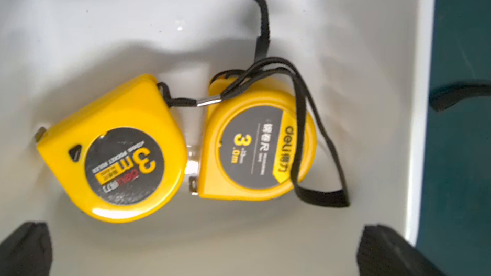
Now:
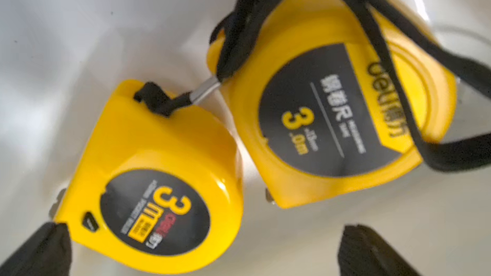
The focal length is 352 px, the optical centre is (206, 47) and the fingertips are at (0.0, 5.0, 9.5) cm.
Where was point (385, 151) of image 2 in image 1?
[272, 178]
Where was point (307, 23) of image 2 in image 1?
[272, 92]
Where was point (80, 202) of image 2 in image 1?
[78, 136]
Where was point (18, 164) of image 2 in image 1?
[27, 90]
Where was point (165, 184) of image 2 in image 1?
[148, 147]
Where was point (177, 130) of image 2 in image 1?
[172, 116]
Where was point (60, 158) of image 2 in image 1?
[52, 102]
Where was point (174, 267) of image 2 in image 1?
[106, 215]
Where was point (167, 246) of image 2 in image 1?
[115, 194]
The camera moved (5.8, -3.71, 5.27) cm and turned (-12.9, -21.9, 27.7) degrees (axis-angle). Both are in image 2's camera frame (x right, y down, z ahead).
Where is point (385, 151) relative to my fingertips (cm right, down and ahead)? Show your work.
Match in image 1: (272, 178)
Lens distortion: small
Without the rotation = (272, 178) rotated by (12.9, 21.9, -27.7) degrees = (463, 25)
Parallax in y = 25 - 151 = -126 px
Pixels from centre = 25 - 47 = -22 px
Depth = (focal length * move down - pixels from centre * move ahead) / parallax = (352 * (-3.71) - (-22) * 5.27) / (-126) = (-1305.92 - (-115.94)) / (-126) = -1189.98 / (-126) = 9.4 cm
Right of the camera ~ 4.8 cm
Down from the camera ~ 2.6 cm
Offset = (right, down, depth) - fingertips = (4.8, 2.6, 9.4) - (0.0, 5.0, 9.5) = (4.8, -2.4, -0.1) cm
Would closing now pinch that exact spot? no
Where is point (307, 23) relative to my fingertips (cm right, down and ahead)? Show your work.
Match in image 1: (272, 92)
Lens distortion: small
Without the rotation = (272, 92) rotated by (12.9, 21.9, -27.7) degrees = (422, -63)
Parallax in x = 422 - 307 = 115 px
Pixels from centre = 422 - 206 = 216 px
Depth = (focal length * move right - pixels from centre * move ahead) / parallax = (352 * 5.8 - 216 * 5.27) / 115 = (2041.6 - 1138.32) / 115 = 903.28 / 115 = 7.9 cm
Right of the camera = (x - centre x) * depth / focal length = (307 - 206) * 7.9 / 352 = 2.3 cm
Down from the camera = (y - centre y) * depth / focal length = (23 - 47) * 7.9 / 352 = -0.5 cm
Offset = (right, down, depth) - fingertips = (2.3, -0.5, 7.9) - (0.0, 5.0, 9.5) = (2.3, -5.5, -1.6) cm
Would closing now pinch that exact spot? no
